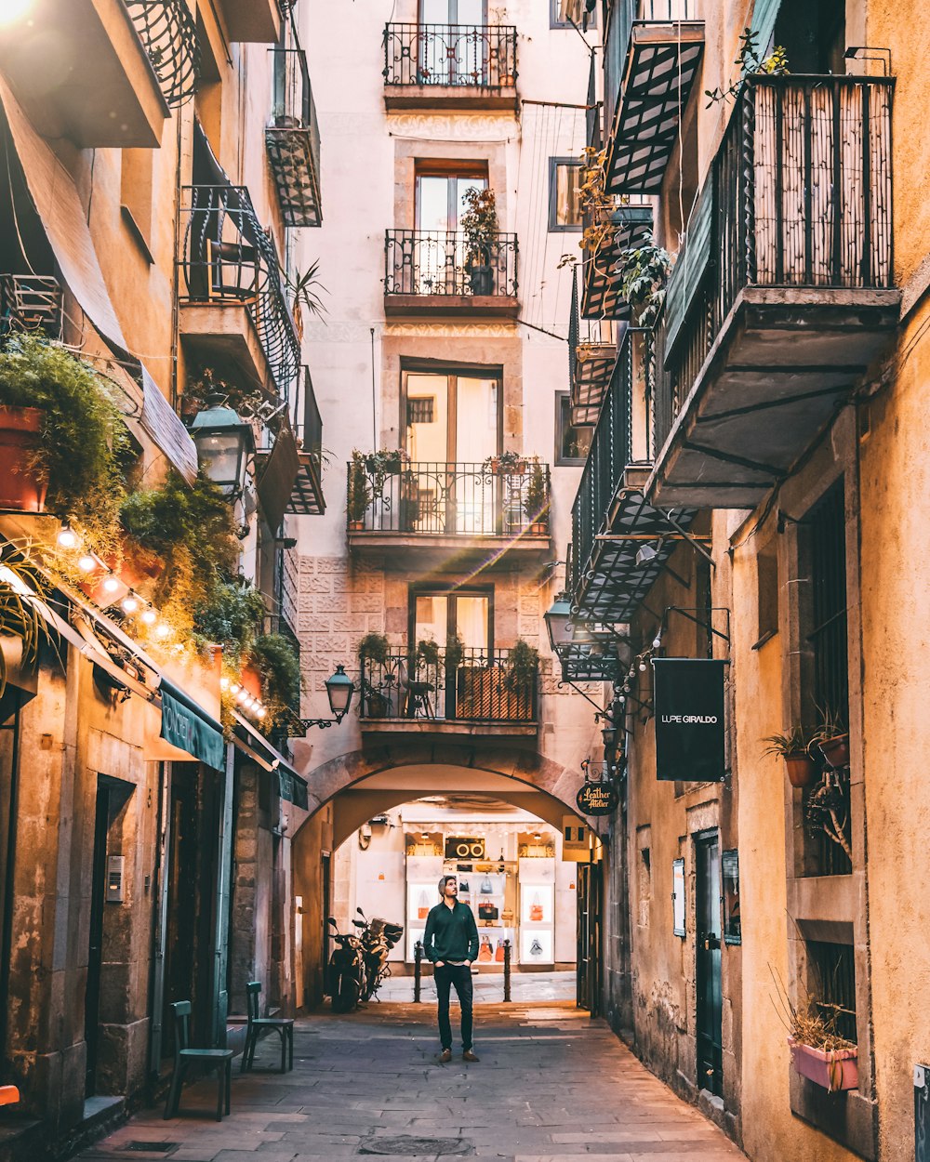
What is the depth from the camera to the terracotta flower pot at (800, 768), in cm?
878.1
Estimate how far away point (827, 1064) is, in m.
7.621
